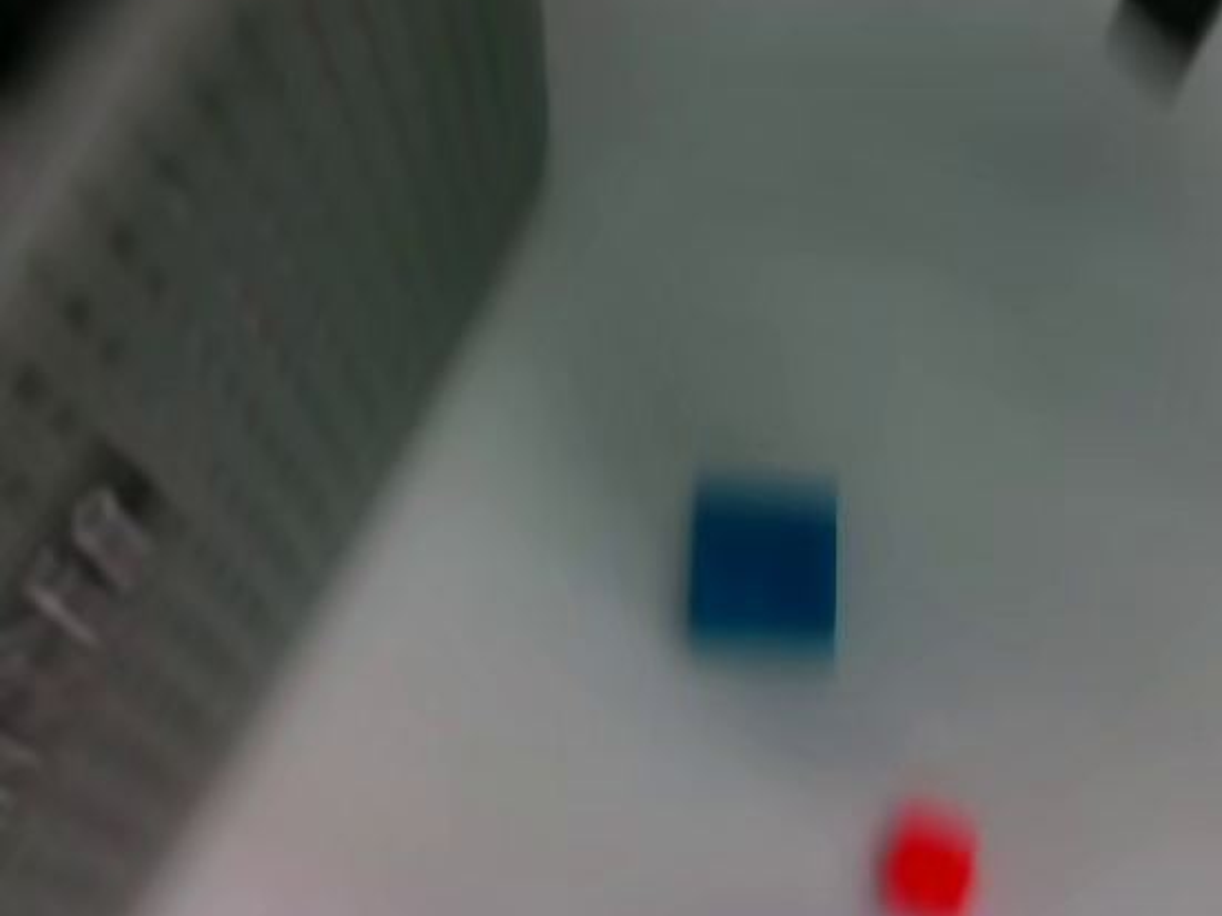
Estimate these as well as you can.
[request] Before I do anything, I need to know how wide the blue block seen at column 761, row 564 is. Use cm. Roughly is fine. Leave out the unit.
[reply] 3
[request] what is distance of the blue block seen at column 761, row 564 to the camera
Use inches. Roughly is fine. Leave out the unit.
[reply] 12
